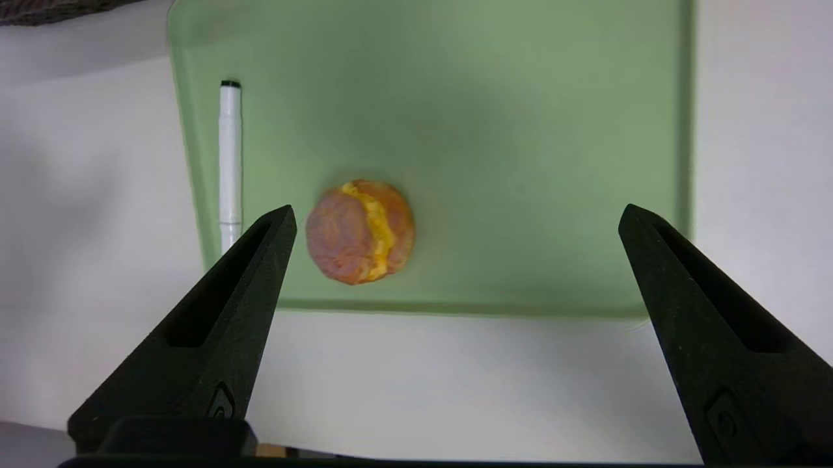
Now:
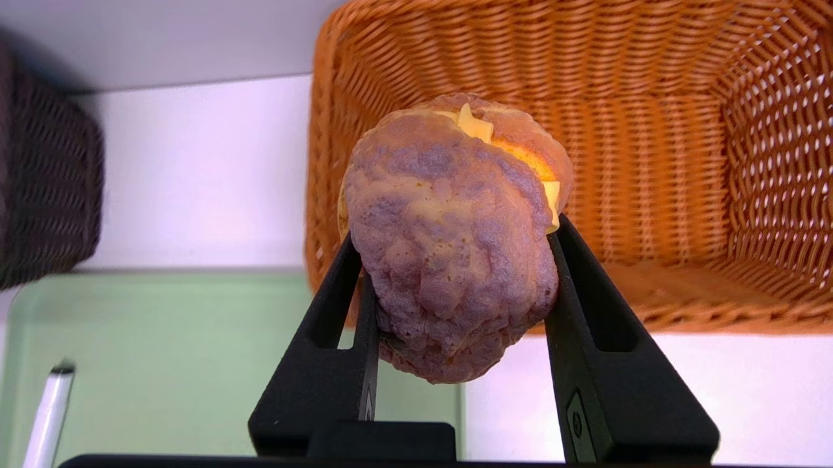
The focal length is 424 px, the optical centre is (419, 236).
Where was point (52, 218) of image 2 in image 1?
out of view
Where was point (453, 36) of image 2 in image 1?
out of view
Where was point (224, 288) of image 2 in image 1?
out of view
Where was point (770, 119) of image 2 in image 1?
out of view
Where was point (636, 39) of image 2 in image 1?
out of view
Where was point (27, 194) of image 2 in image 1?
out of view
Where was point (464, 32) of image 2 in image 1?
out of view
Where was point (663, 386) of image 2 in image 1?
on the gripper
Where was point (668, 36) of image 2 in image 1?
out of view
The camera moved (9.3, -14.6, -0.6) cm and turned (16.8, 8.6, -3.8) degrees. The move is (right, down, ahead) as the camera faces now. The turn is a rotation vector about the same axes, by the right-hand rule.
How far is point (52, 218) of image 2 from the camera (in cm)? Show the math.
In image 1: out of view, so can't triangulate
Depth: about 31.6 cm
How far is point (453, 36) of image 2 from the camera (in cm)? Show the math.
In image 1: out of view, so can't triangulate
Depth: about 26.6 cm
